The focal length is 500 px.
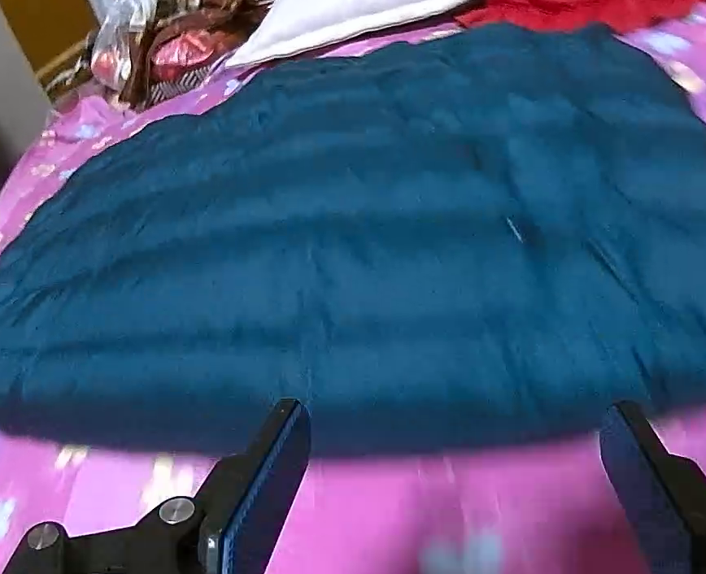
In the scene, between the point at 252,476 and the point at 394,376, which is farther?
the point at 394,376

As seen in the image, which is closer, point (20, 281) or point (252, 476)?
point (252, 476)

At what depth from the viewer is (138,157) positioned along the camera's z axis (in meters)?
0.35

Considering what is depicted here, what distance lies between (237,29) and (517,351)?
882 mm

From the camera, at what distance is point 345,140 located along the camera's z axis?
9.82 inches

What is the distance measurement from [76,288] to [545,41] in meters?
0.33

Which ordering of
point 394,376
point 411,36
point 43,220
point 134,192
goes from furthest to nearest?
point 411,36, point 43,220, point 134,192, point 394,376

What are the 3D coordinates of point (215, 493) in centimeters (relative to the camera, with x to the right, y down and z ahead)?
(-2.6, 3.7, 8.4)

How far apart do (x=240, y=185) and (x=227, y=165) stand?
0.087ft

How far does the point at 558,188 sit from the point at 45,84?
1616 millimetres

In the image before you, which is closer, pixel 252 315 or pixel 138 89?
pixel 252 315

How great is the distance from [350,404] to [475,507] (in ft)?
0.23

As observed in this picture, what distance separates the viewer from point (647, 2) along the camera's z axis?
1.334ft

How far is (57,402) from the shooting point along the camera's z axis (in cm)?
24.6

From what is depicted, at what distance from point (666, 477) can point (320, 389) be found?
135mm

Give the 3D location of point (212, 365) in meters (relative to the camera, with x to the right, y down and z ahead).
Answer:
(-0.061, 0.033, 0.207)

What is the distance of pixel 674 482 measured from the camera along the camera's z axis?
71 mm

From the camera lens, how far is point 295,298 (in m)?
0.20

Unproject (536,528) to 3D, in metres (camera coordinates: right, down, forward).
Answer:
(0.070, 0.098, 0.175)

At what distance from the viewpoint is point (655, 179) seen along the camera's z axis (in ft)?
0.58

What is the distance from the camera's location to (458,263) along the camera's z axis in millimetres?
189

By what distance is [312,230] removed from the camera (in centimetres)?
21.5

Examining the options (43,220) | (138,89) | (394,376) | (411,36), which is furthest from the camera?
(138,89)
